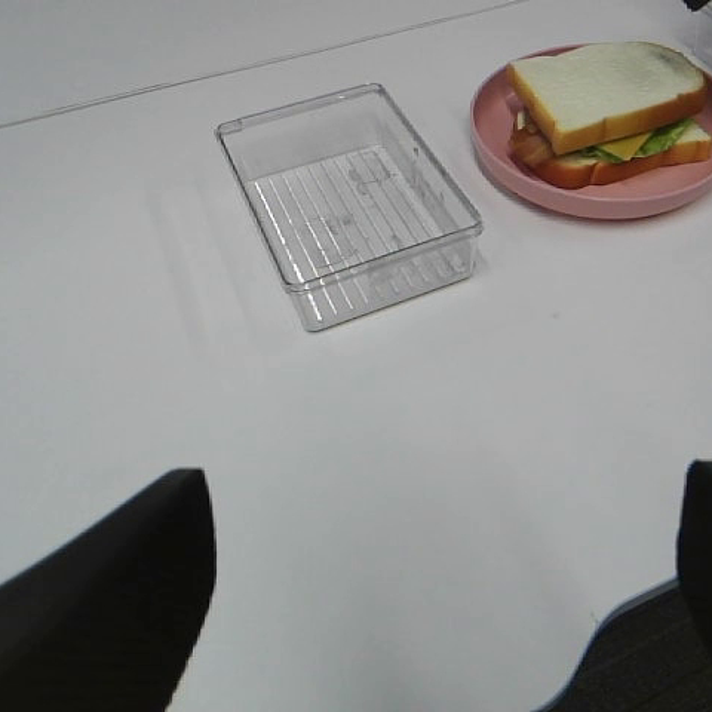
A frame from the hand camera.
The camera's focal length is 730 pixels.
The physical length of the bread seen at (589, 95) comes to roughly 13.5 cm.
